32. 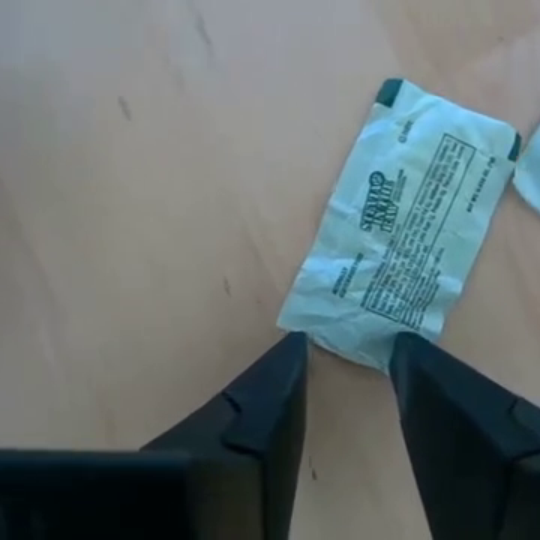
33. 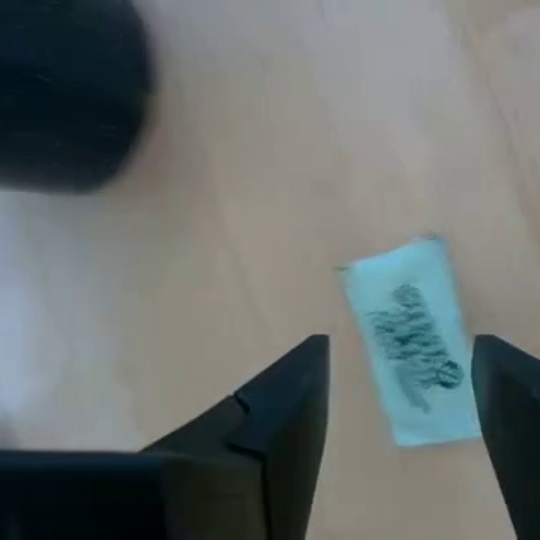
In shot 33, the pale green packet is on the right.
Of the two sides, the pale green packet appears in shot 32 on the right.
